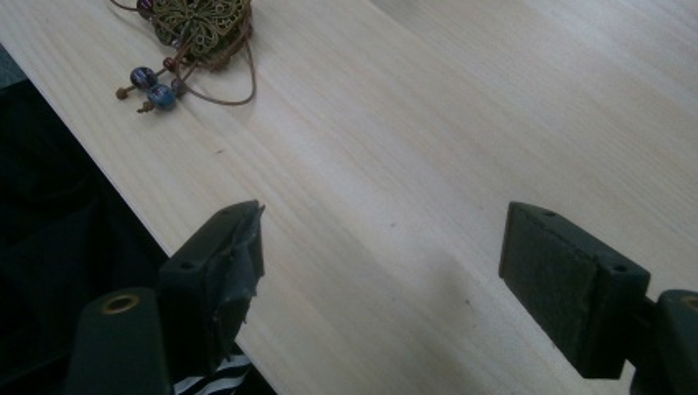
[request] Need to know the nearer one: point column 507, row 295 or point column 361, row 74.
[reply] point column 507, row 295
[request] Distance of point column 446, row 40 from the lens? [m] Leave out the unit.
[reply] 0.160
[request] How far off is point column 418, row 66 from whoever took this picture? [m] Leave out the unit.
[reply] 0.155
[request] Determine the distance from point column 446, row 40 to point column 269, row 112. [m] Leave out the unit.
[reply] 0.086
[request] Estimate how far point column 270, row 196 lies from point column 507, row 295 in the physical scene. [m] Leave out the unit.
[reply] 0.093
